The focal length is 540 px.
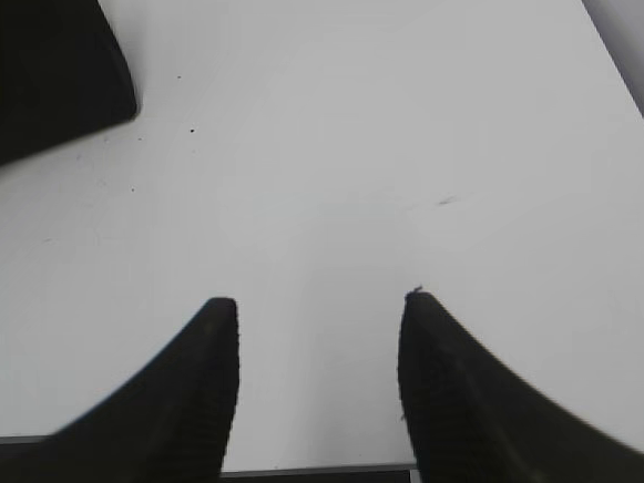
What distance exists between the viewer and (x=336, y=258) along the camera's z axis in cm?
33.5

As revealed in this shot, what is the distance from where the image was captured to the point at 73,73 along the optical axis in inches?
14.34

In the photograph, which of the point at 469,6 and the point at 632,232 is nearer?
the point at 632,232

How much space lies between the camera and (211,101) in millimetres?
414

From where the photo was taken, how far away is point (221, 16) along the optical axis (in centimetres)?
46.0

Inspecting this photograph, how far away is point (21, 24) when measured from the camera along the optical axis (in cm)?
32.5

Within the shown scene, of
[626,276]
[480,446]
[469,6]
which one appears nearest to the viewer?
[480,446]

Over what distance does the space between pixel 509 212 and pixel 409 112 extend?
4.06 inches

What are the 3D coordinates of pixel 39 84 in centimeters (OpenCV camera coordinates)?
(-18.5, -10.3, 35.7)

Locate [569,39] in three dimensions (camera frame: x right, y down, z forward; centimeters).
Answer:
(17.9, -14.7, 39.2)

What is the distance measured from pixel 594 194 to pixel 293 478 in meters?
0.237

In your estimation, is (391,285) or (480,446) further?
(391,285)

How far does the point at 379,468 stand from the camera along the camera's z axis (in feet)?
0.910

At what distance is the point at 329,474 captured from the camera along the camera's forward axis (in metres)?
0.279

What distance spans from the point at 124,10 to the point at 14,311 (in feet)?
0.907

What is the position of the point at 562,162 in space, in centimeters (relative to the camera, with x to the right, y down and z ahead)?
(15.2, -5.0, 34.3)

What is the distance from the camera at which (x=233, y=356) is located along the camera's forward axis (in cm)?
11.3

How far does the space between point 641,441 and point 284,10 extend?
39.4 cm

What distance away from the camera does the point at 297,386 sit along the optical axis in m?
0.301

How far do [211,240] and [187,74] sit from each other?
15.4cm

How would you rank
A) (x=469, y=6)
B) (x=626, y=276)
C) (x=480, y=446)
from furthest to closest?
(x=469, y=6), (x=626, y=276), (x=480, y=446)

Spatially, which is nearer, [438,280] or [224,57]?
[438,280]

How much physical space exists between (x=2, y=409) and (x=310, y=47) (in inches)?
12.79
